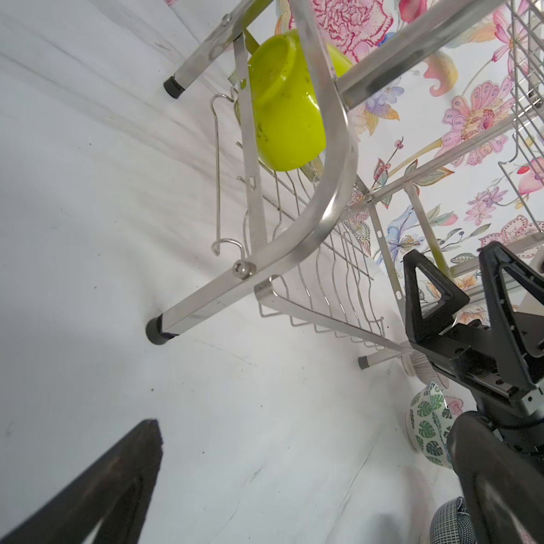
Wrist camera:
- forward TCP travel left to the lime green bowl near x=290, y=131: 19.7 centimetres
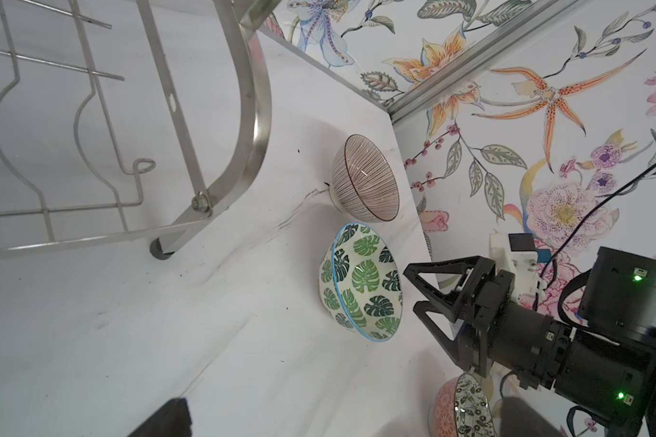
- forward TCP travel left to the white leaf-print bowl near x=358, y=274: 27.8 centimetres
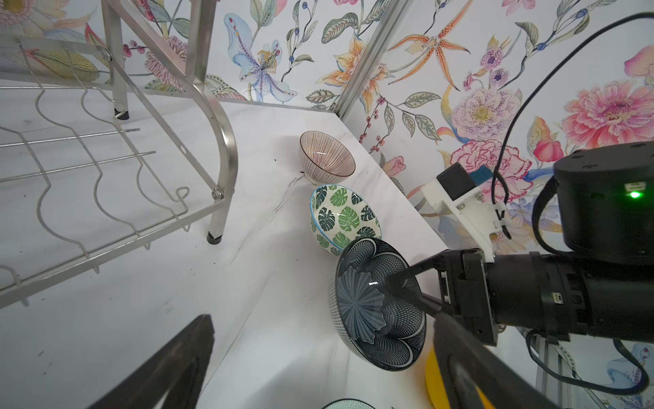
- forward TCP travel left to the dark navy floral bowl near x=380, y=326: 10.6 centimetres
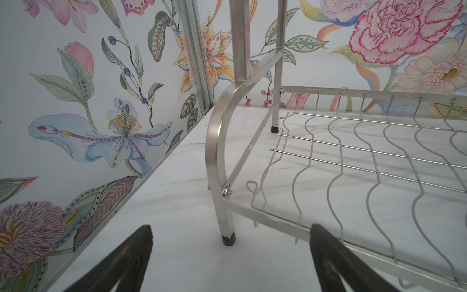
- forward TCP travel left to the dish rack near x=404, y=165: 14.3 centimetres
